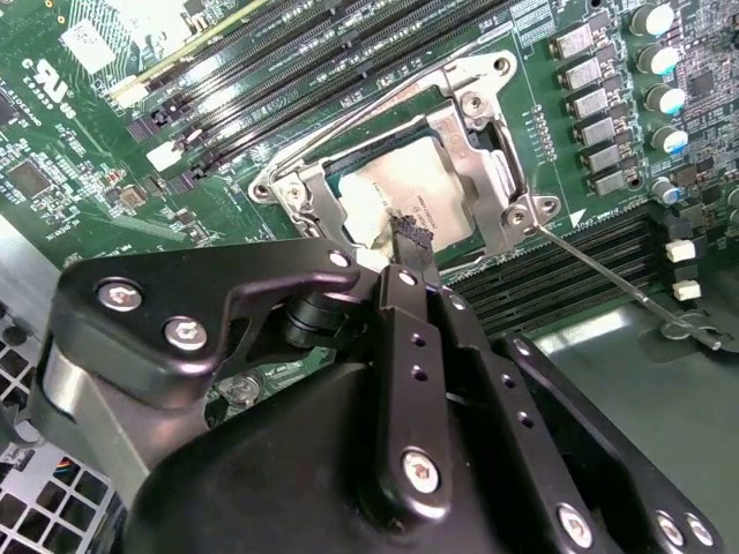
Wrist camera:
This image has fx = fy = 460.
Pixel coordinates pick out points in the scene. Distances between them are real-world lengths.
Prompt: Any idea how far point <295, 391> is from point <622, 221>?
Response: 6.0 in

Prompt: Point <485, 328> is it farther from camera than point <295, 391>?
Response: Yep

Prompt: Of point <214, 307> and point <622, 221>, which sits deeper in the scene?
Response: Point <622, 221>

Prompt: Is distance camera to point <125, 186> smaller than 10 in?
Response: Yep

